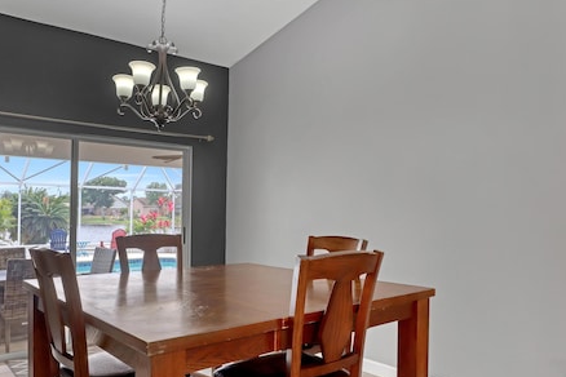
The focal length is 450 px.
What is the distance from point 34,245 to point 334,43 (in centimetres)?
313

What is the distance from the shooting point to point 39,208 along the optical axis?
149 inches

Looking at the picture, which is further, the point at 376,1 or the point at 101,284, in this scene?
the point at 376,1

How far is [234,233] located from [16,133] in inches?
90.0

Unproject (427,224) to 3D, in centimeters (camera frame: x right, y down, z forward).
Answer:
(101, 25, 323)

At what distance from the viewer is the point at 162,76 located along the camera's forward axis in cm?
262

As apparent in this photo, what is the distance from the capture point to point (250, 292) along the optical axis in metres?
2.02

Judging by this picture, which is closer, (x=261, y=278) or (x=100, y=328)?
(x=100, y=328)

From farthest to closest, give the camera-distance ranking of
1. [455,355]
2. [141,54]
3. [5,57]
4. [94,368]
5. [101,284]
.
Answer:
[141,54], [5,57], [455,355], [101,284], [94,368]

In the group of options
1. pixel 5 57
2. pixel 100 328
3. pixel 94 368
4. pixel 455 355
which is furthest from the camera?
pixel 5 57

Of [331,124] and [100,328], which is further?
[331,124]

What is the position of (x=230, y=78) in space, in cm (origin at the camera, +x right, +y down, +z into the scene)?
(-59, -124, 509)

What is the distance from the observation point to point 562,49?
2.67 metres

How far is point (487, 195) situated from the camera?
294 centimetres

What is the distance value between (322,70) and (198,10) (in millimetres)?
1221

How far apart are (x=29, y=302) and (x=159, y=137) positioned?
101 inches

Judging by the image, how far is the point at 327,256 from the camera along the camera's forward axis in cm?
156

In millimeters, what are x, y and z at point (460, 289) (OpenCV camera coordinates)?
(1174, 676, 3028)

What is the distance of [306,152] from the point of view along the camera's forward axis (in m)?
4.14

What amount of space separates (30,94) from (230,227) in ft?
7.61

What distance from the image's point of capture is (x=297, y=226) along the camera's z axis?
4.17 m

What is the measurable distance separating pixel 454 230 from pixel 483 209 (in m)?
0.24

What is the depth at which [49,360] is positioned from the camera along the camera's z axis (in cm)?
211
